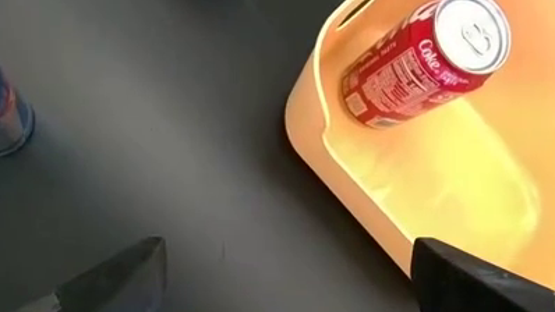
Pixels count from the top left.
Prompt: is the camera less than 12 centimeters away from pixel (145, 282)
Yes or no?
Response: yes

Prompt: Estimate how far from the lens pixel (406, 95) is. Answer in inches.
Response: Looks like 12.6 inches.

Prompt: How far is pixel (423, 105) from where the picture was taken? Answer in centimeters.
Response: Its depth is about 32.3 centimeters.

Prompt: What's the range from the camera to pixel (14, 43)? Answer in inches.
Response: Maybe 12.9 inches.

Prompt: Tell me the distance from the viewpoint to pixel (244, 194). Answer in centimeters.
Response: 35.7 centimeters, roughly.

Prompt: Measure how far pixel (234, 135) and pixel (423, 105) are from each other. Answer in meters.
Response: I'd say 0.142 meters.

